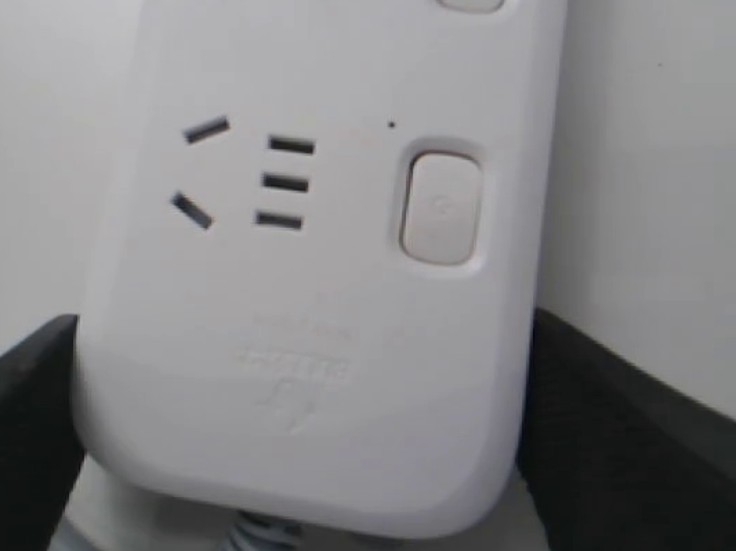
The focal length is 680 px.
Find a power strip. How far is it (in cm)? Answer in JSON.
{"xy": [322, 265], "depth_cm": 10.3}
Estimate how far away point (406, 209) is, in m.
0.10
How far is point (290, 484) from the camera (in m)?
0.10
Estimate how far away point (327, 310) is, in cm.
10.2
